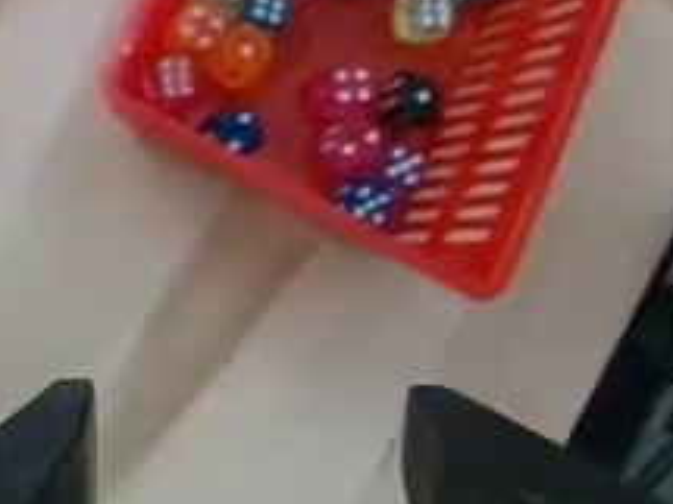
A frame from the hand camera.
(1) For this image, determine the depth of the surface at (x=571, y=361). Measure in centimetres. Say it as you would aloud.
Solution: Thirty-four centimetres.
(2) Estimate the camera's range to the surface at (x=367, y=370). Measure in centimetres. Say it as you would aloud.
Solution: Thirty-one centimetres.
(3) The surface at (x=211, y=61) to the surface at (x=311, y=314), how far in centimetres? Say it as you would aloud.
Solution: Eight centimetres.
(4) which of the surface at (x=211, y=61) and the surface at (x=633, y=452) does the camera see from farther away
Solution: The surface at (x=633, y=452).
(5) Depth of the surface at (x=145, y=342) from the viewer in centimetres? Say it as you would aloud.
Solution: Twenty-nine centimetres.
